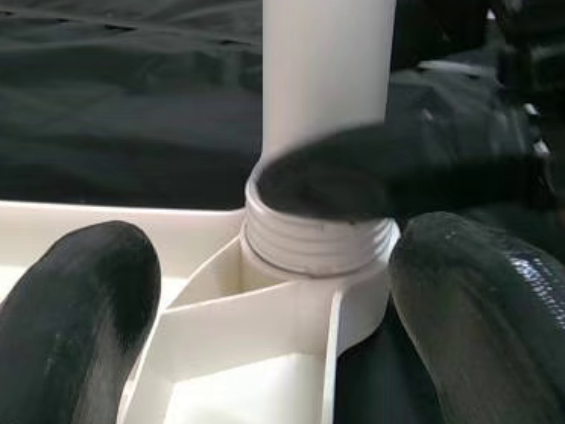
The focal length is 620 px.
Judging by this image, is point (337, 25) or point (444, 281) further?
point (337, 25)

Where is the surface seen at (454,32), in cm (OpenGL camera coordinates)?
(5.5, 5.8, -20.6)

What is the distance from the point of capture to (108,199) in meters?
0.309

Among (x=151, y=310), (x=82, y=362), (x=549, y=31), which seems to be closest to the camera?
(x=82, y=362)

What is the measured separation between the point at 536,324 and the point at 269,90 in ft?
0.434

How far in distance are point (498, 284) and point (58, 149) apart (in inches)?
11.90

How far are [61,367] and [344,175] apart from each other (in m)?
0.122

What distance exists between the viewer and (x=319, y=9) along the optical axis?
0.545 ft

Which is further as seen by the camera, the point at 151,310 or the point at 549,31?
the point at 549,31

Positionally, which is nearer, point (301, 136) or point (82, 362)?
point (82, 362)

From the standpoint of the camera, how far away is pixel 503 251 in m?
0.079

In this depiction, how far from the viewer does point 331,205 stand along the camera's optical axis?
0.177 meters

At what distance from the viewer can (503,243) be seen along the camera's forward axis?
0.266 ft

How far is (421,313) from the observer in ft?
0.300

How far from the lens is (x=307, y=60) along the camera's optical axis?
0.173 m

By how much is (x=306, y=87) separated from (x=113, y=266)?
0.354 feet

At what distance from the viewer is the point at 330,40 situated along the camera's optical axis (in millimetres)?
169

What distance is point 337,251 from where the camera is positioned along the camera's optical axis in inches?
7.54

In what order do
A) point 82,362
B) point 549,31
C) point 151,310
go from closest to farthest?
1. point 82,362
2. point 151,310
3. point 549,31

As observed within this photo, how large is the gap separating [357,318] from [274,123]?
7.1 cm

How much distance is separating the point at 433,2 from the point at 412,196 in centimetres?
7.4

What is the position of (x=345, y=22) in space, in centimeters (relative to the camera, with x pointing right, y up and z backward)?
(1.7, 5.1, -16.7)

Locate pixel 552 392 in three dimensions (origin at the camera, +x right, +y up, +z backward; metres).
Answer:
(0.026, -0.018, -0.063)
